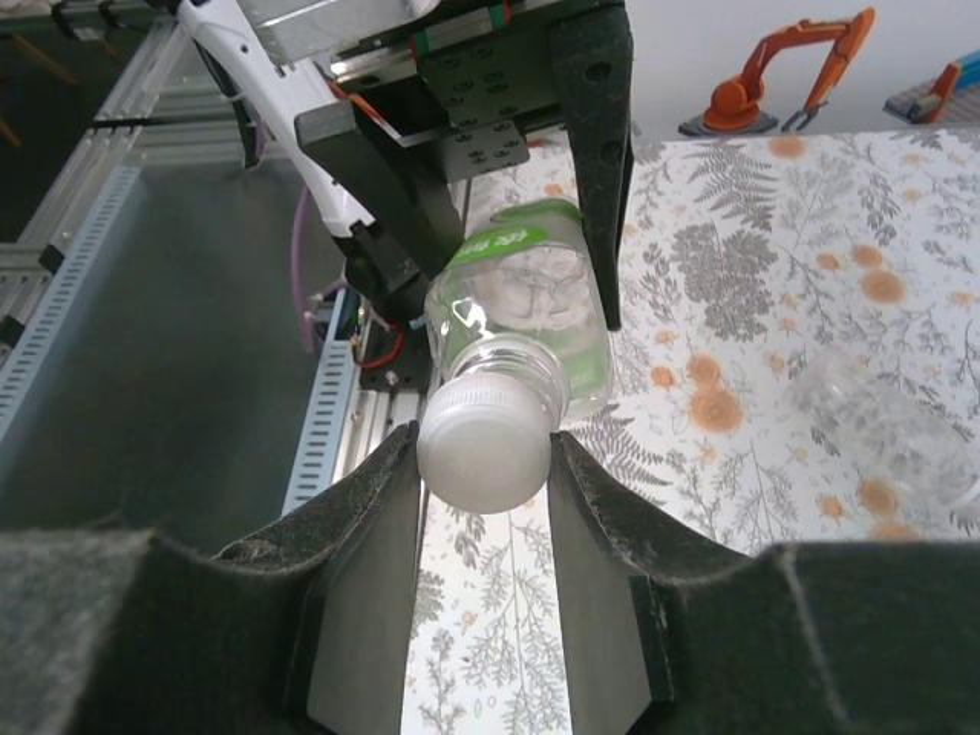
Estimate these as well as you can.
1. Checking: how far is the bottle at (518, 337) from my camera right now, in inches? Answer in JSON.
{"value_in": 6.8}
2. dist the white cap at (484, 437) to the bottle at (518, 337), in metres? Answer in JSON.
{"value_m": 0.045}
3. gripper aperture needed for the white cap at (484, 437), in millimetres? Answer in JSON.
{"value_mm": 30}
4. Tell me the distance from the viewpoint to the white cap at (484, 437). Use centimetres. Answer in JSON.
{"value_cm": 13.6}
